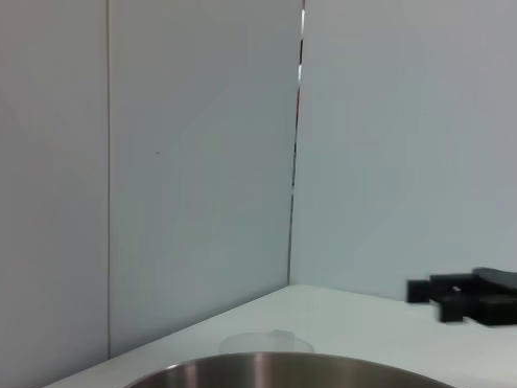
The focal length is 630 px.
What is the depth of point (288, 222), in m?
0.97
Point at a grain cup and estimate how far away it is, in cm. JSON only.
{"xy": [265, 342], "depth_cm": 72.2}
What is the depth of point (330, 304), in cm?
88.4
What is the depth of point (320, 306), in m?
0.87
